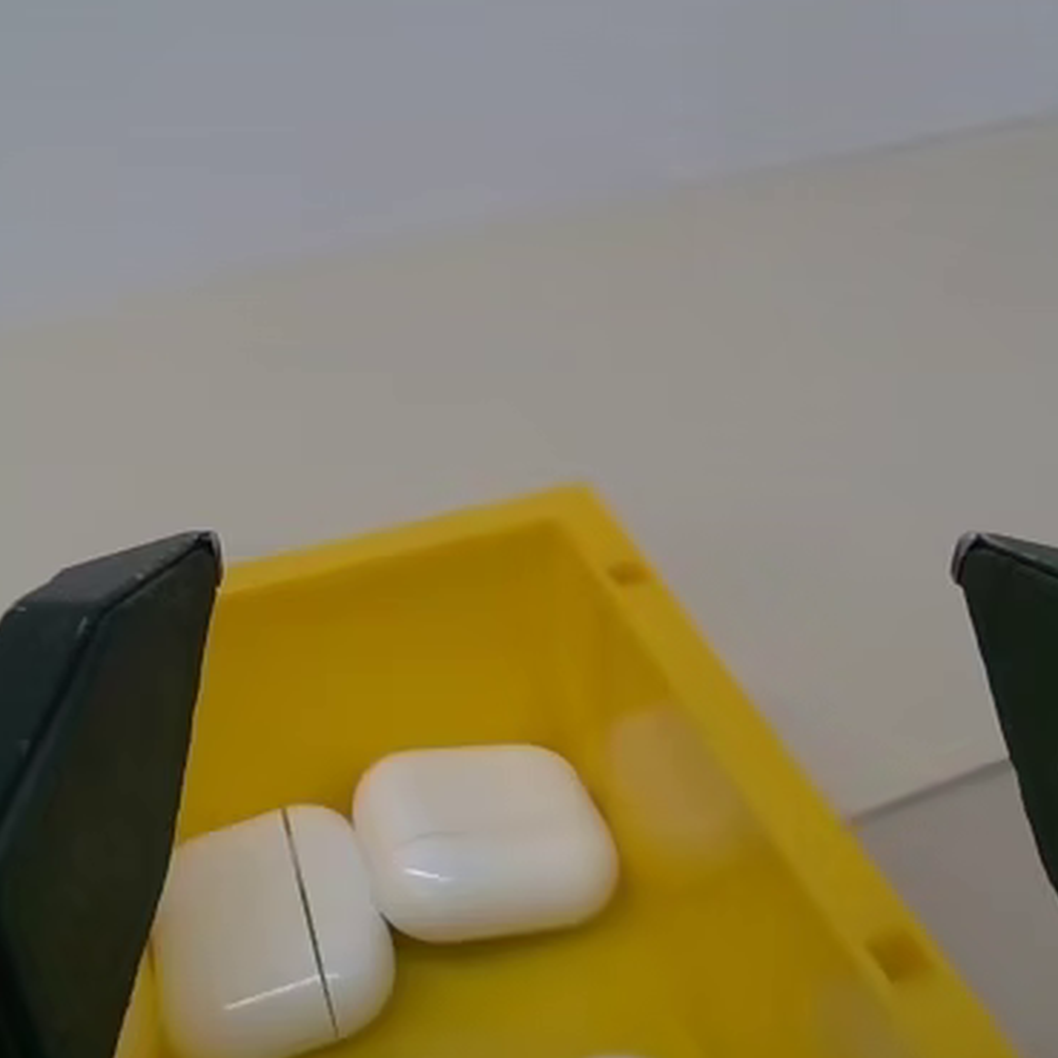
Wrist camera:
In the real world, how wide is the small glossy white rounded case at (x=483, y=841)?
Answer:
1.8 in
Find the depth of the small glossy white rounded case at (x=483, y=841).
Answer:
8.3 in
